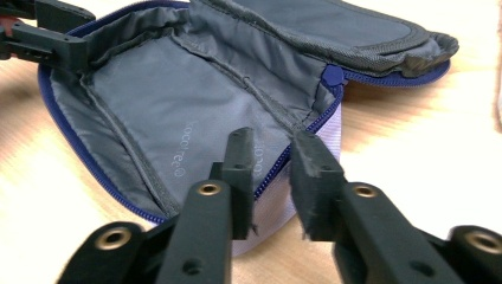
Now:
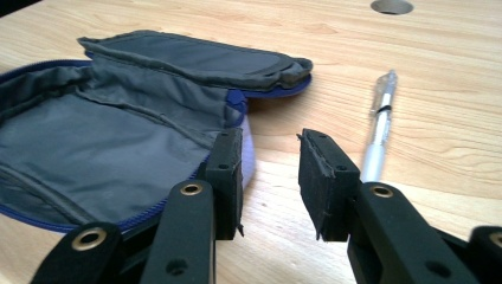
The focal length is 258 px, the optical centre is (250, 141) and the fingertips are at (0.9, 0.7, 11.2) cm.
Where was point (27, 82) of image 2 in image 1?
[131, 21]
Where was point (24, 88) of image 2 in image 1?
[128, 27]
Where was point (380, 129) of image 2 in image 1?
out of view
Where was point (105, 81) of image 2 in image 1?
[199, 27]
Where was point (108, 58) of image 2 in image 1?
[204, 2]
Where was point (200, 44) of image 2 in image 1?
out of view
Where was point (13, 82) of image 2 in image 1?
[120, 20]
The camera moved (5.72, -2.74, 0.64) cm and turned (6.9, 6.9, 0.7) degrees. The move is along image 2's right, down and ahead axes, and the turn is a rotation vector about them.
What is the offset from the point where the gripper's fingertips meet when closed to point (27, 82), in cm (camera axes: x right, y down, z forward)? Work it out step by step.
In image 1: (131, 21)
Lens distortion: small
With the camera's turn undone = (131, 21) rotated by (-6.9, -6.9, -0.7) degrees = (97, 52)
Shift in x = 97 - 27 = 70 px
Pixels from centre = 97 - 250 = -153 px
Depth = (focal length × move right - pixels from centre × move ahead) / shift = (258 × 5.72 - (-153) × 0.64) / 70 = (1475.76 - (-97.92)) / 70 = 1573.68 / 70 = 22.5 cm
Right of the camera ≈ -19.6 cm
Down from the camera ≈ -5.3 cm
Offset = (right, down, depth) - fingertips = (-19.6, -5.3, 22.5) - (0.9, 0.7, 11.2) = (-20.5, -6.0, 11.3) cm
Would closing now pinch that exact spot? no
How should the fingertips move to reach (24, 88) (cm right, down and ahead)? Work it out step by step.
In image 1: (128, 27)
Lens distortion: small
With the camera's turn undone = (128, 27) rotated by (-6.9, -6.9, -0.7) degrees = (93, 58)
Shift in x = 93 - 24 = 69 px
Pixels from centre = 93 - 250 = -157 px
Depth = (focal length × move right - pixels from centre × move ahead) / shift = (258 × 5.72 - (-157) × 0.64) / 69 = (1475.76 - (-100.48)) / 69 = 1576.24 / 69 = 22.8 cm
Right of the camera ≈ -20.2 cm
Down from the camera ≈ -4.8 cm
Offset = (right, down, depth) - fingertips = (-20.2, -4.8, 22.8) - (0.9, 0.7, 11.2) = (-21.1, -5.5, 11.6) cm
Would closing now pinch that exact spot? no
